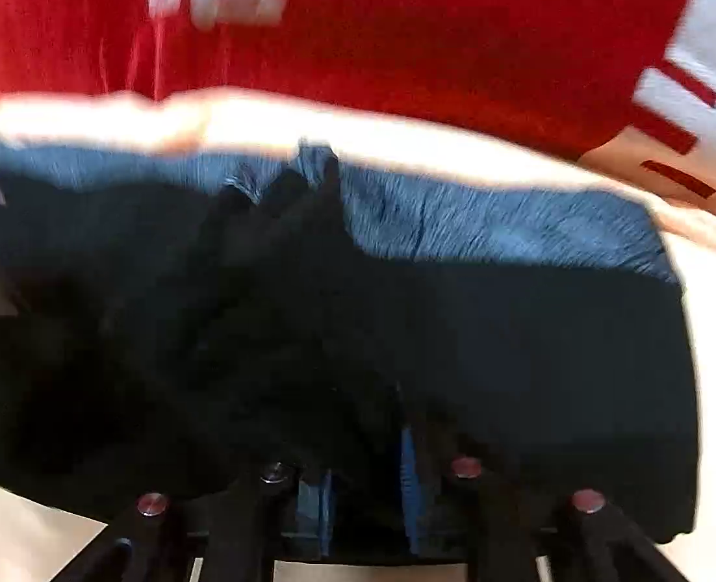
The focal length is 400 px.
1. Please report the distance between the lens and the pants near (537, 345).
Somewhere near 0.168 m.
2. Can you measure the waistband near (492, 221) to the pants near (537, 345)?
Close to 0.065 m.
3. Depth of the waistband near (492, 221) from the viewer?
Looks like 0.191 m.
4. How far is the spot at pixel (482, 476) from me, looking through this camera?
0.076 m.
